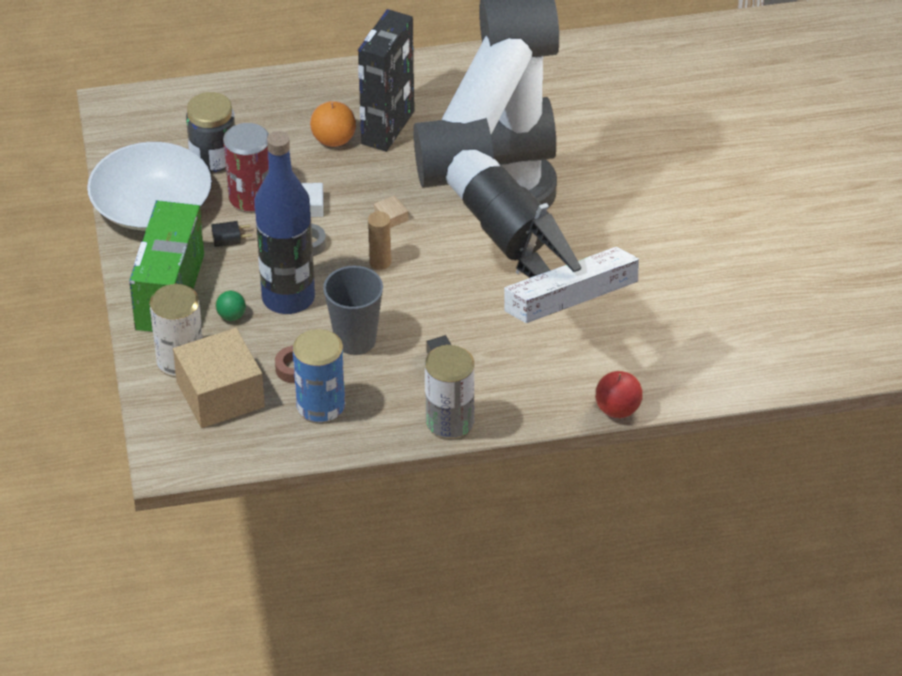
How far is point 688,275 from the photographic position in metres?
4.108

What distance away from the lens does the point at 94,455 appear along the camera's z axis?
4.772 m

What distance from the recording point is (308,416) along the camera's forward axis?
391.0 centimetres

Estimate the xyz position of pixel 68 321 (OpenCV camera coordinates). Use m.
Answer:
(-0.659, -0.028, 4.983)

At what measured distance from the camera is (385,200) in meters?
4.188

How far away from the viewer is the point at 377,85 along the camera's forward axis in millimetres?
4196

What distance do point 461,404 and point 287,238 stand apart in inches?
13.47

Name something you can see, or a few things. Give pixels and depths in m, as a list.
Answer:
- jar (209,128): 4.192 m

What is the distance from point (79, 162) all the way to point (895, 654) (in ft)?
5.788

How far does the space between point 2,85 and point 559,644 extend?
1.649 metres

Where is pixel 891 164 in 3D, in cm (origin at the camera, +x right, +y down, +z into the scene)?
(64.9, -25.5, 426.4)

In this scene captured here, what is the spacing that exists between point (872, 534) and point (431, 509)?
711 mm

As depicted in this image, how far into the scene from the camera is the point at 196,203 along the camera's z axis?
4.181 meters

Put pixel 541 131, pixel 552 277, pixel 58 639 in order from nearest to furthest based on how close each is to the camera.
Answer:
1. pixel 552 277
2. pixel 541 131
3. pixel 58 639

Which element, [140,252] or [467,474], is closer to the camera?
[140,252]

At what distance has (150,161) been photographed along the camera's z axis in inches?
167.00

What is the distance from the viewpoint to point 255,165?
413.0 cm

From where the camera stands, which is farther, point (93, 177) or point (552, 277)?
point (93, 177)
